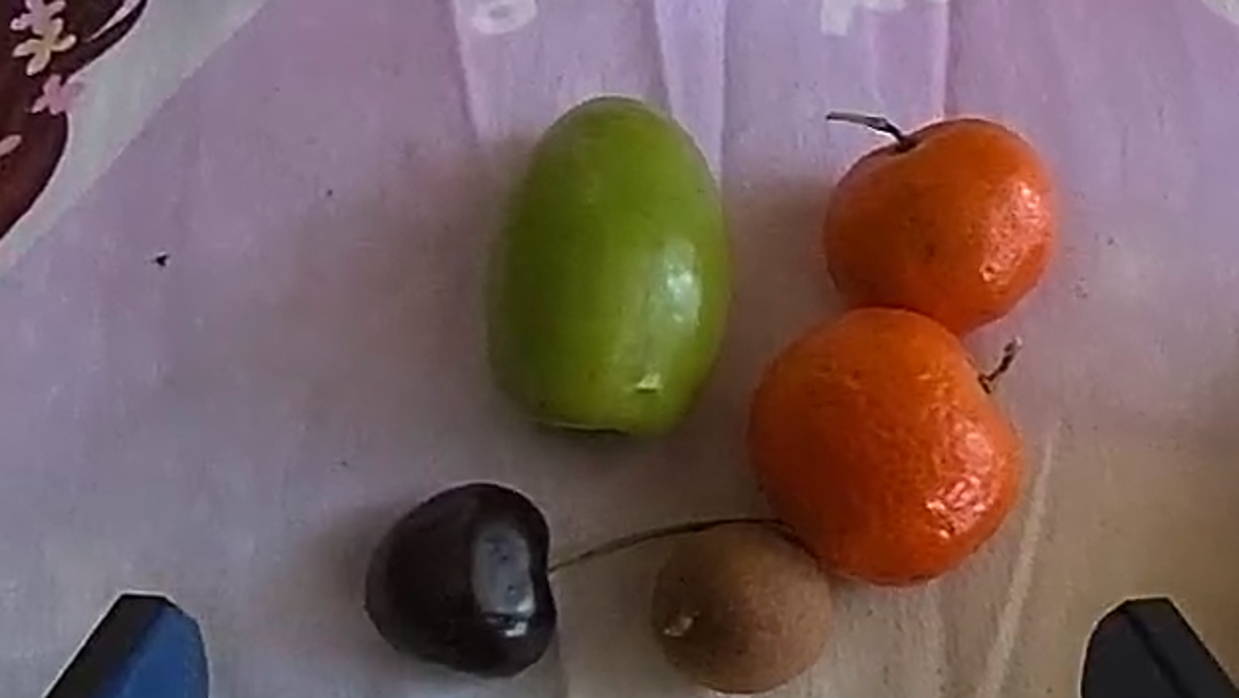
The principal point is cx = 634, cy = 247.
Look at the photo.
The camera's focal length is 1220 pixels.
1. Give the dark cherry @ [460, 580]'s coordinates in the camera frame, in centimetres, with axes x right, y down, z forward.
[-2.4, 4.1, 16.2]
